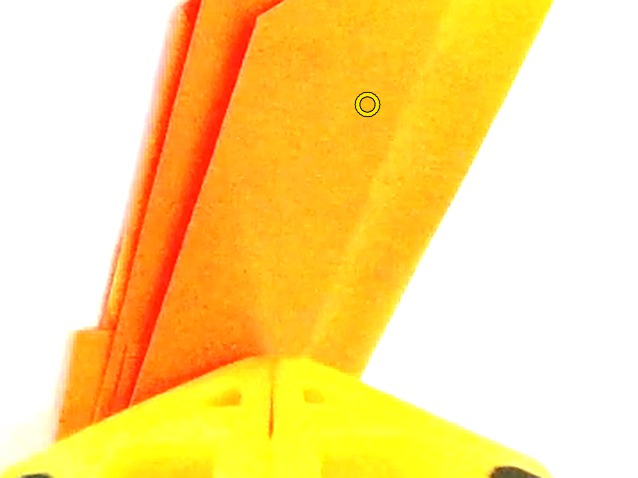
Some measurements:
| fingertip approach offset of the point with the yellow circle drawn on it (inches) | 1.0 |
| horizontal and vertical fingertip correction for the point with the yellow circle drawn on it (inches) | right 0.6 and up 1.3 |
